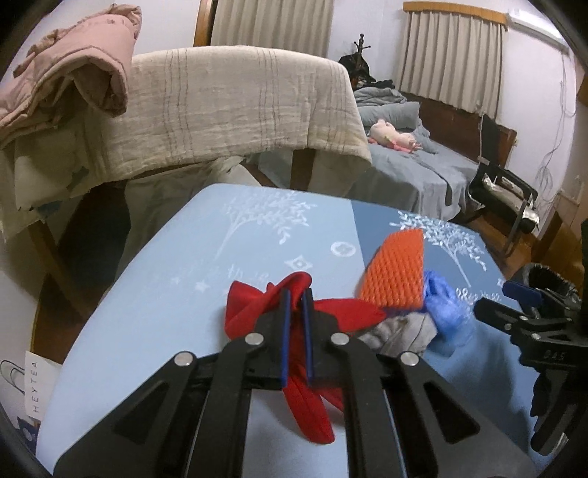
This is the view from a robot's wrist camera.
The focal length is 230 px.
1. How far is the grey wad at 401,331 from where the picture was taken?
14.9 cm.
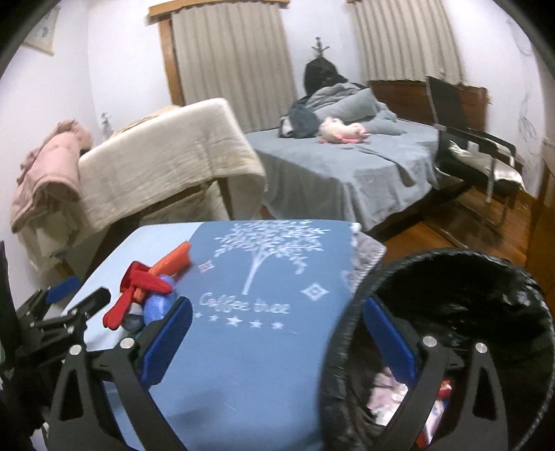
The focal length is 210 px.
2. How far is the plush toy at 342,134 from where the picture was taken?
106.2 cm.
